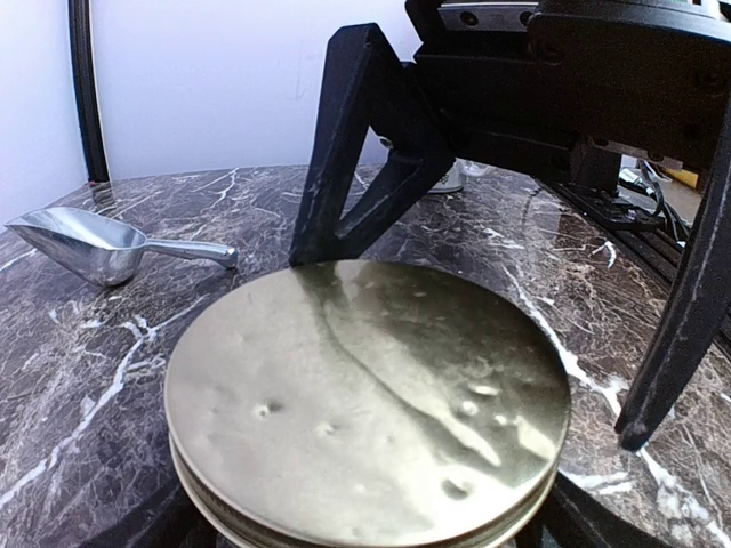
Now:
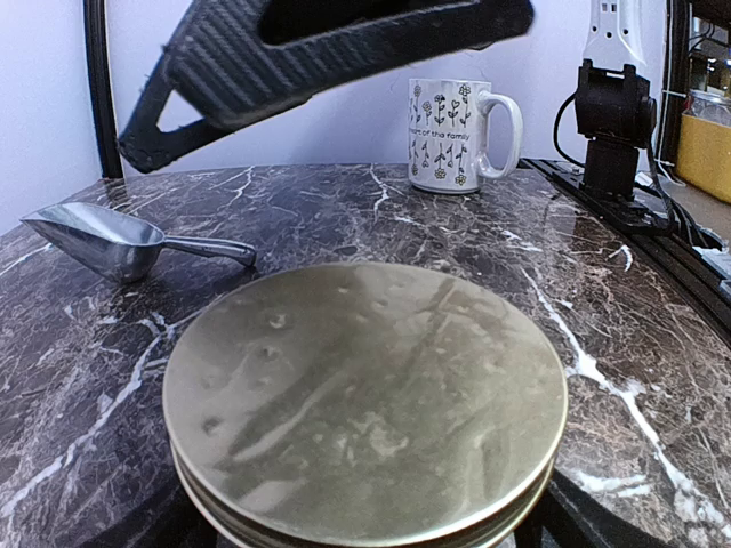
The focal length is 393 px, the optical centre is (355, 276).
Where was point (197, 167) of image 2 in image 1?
[180, 170]
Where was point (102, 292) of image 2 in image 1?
[86, 296]
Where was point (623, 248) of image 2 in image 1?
[606, 244]
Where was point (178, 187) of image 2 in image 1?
[163, 190]
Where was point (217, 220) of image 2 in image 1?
[200, 223]
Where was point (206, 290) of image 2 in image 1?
[188, 292]
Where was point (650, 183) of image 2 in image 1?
[635, 179]
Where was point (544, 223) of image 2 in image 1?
[526, 220]
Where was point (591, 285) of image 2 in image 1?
[573, 282]
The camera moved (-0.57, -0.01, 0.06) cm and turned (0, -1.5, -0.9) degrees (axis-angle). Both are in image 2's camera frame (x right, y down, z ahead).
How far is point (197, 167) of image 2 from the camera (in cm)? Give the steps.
Match in image 1: (180, 170)
Lens distortion: too large to triangulate
Estimated depth ~ 62.5 cm
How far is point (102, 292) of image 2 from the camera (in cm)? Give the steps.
Match in image 1: (86, 296)
Lens distortion: too large to triangulate
Estimated depth ~ 23.5 cm
